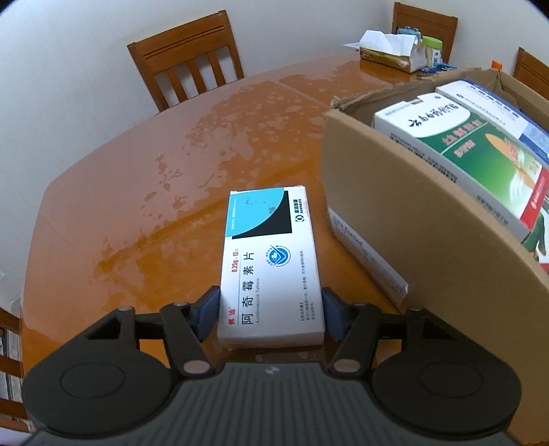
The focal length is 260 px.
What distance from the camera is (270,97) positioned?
1.192 ft

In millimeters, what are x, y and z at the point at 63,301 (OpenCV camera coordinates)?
(-215, 73, 191)

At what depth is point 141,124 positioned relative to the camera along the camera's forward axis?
392 mm

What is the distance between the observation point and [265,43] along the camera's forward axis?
883 mm

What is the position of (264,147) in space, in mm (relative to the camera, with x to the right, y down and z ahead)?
(-9, -95, 279)

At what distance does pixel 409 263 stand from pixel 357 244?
0.042 metres

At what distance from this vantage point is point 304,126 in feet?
0.968

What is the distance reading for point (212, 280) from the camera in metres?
0.187

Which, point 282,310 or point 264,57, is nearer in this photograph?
point 282,310

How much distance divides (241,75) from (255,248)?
3.195 feet

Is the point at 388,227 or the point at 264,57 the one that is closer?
the point at 388,227

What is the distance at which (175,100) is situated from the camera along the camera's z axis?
82.1cm

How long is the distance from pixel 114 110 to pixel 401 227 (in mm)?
1037

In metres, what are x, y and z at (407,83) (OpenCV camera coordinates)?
(0.089, -0.097, 0.131)

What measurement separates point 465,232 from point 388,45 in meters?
0.532

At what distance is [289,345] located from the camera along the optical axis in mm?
134

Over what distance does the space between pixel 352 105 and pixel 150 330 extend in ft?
0.471

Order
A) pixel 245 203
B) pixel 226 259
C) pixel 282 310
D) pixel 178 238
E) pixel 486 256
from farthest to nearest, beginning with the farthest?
pixel 178 238 → pixel 245 203 → pixel 226 259 → pixel 282 310 → pixel 486 256

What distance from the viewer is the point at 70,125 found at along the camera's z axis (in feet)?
2.273

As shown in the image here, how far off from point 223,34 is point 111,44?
42.5cm

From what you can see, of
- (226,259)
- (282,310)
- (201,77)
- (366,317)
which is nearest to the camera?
(366,317)

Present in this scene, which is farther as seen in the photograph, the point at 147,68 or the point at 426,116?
the point at 147,68

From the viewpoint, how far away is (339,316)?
109 millimetres
